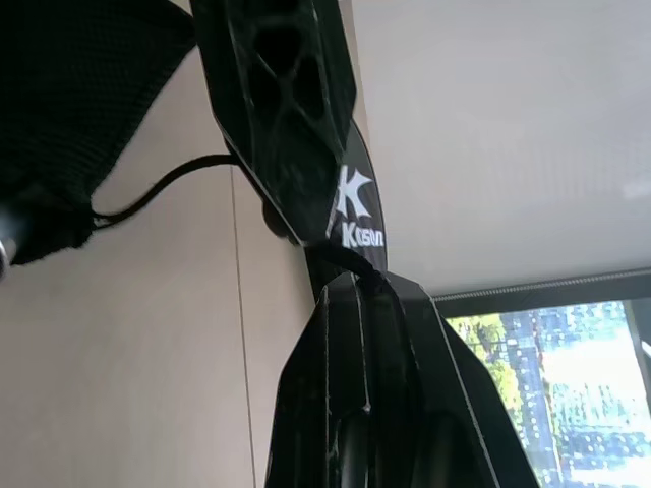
Need to know the nearer one: point (287,174) or point (145,352).
Answer: point (287,174)
What margin of depth does point (47,376) have over point (309,199)? (in cm)
Answer: 9.9
Quick one: how much further out is point (624,183) than point (447,366)? (in cm)
Answer: 59.0
I want to know how far point (227,339) is from the camera. (in cm)
Answer: 28.8
How long would a straight line from point (287,174) to point (624,183) be? (in cm)
Answer: 77.7
How far is point (145,352) away from point (309,199)? (in cm)
Answer: 18.9
